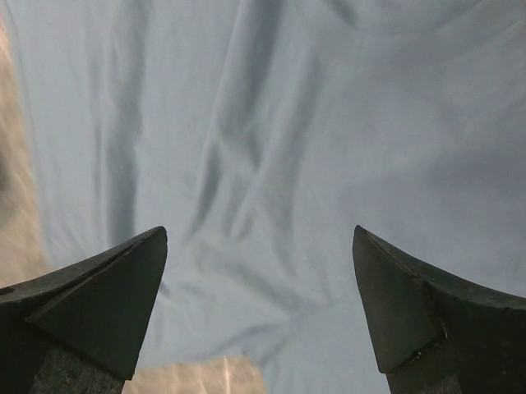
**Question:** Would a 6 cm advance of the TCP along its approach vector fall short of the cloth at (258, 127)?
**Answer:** Yes

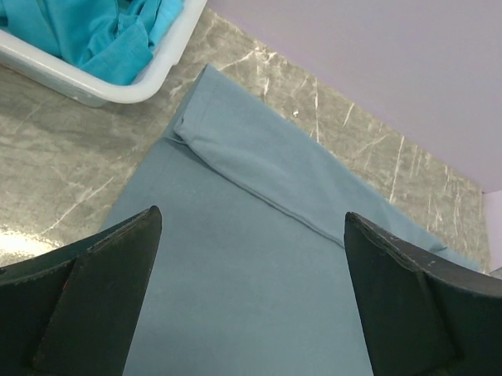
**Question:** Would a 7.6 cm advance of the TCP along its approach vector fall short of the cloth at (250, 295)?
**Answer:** No

